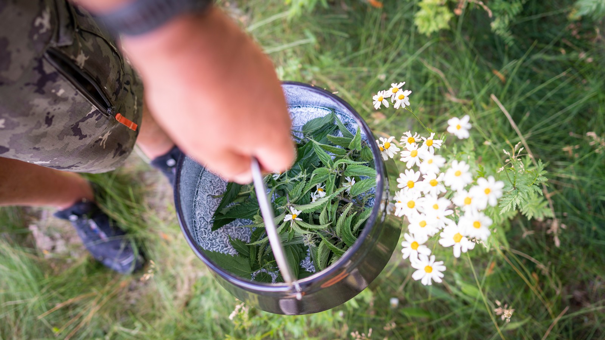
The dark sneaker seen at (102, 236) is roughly 91 mm across.
